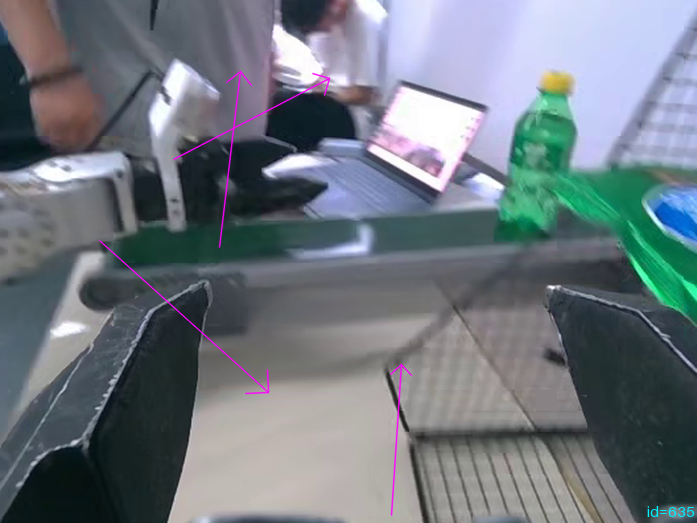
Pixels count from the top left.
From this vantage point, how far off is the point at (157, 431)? 7.3 cm.
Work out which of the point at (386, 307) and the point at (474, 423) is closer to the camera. The point at (474, 423).
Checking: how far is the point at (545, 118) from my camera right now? 51.9 cm.
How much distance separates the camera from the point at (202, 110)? 37.5 cm.
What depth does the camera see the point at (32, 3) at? 65.0 cm.
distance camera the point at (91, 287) 41.0 cm.
